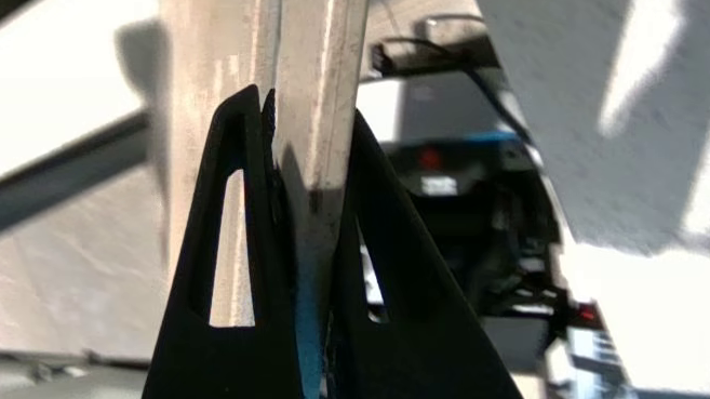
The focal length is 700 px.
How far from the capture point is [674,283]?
0.344 meters

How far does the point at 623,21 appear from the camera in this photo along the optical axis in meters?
0.328

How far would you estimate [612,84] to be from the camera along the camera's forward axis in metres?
0.338

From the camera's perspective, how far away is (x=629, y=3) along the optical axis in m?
0.325

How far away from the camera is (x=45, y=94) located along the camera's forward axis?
0.468 m

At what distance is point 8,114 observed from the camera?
1.591ft

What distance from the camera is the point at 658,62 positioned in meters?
0.328

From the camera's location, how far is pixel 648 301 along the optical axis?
1.155 feet

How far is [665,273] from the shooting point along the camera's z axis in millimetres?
347
